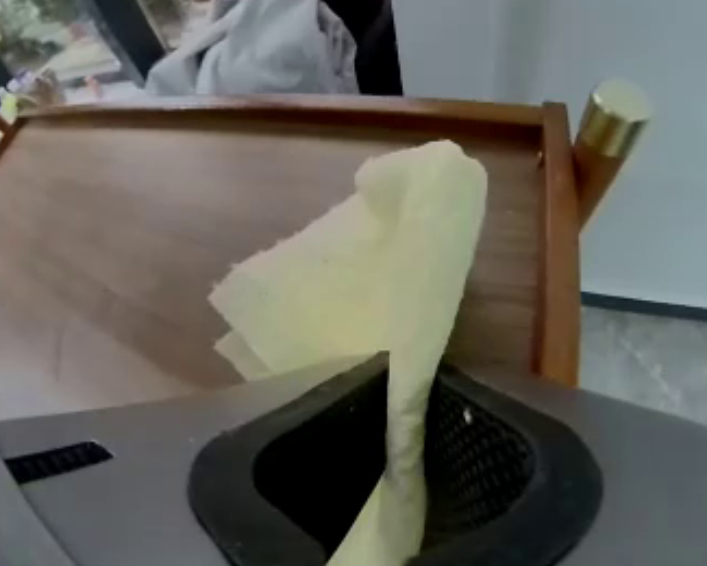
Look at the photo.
From where this photo was taken, how far away is pixel (201, 318)?
15.3 centimeters
Give me the range from the camera to pixel (612, 373).
62.5 centimeters
i need the depth for pixel (470, 284)
12.3 centimeters
Work out how far pixel (251, 62) is from pixel (447, 456).
41.6 centimeters
Give me the range from the camera to pixel (510, 127).
13.1 centimeters
Pick the nearer of pixel (251, 62) and pixel (447, 456).
Pixel (447, 456)
If I'm looking through this camera, how far away is pixel (625, 181)?
32.4 centimeters
